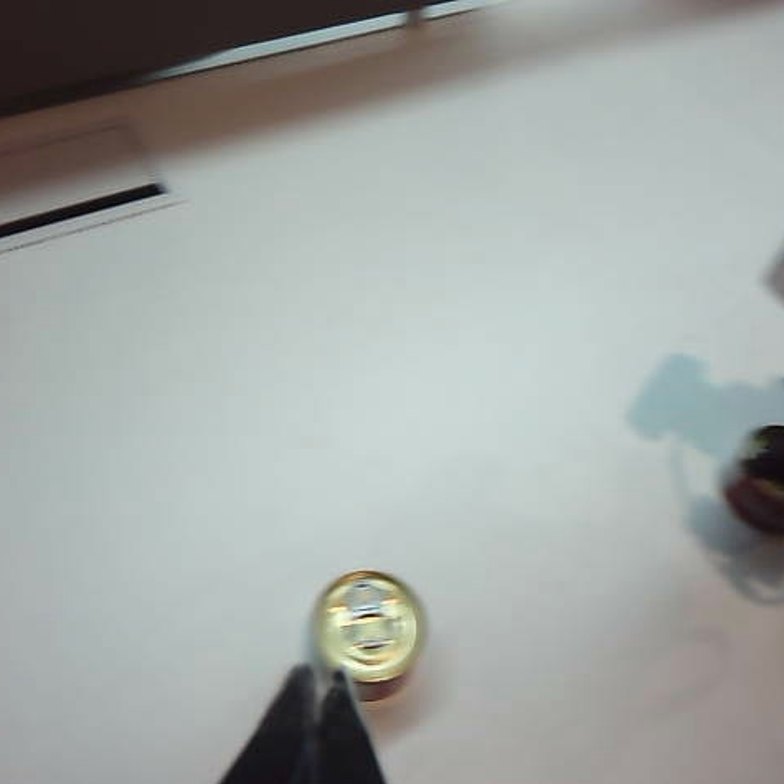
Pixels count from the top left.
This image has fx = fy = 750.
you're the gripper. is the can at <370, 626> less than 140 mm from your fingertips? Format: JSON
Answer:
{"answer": false}
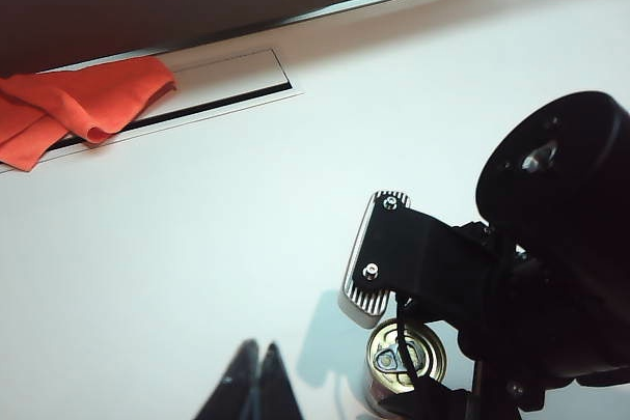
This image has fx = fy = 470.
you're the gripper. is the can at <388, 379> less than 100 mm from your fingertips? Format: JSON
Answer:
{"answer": false}
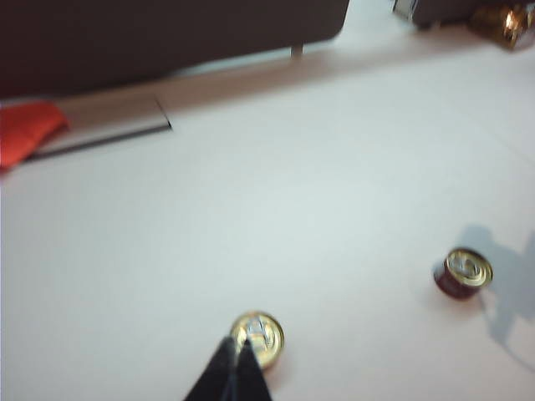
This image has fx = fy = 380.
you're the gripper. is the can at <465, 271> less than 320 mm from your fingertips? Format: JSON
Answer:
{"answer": false}
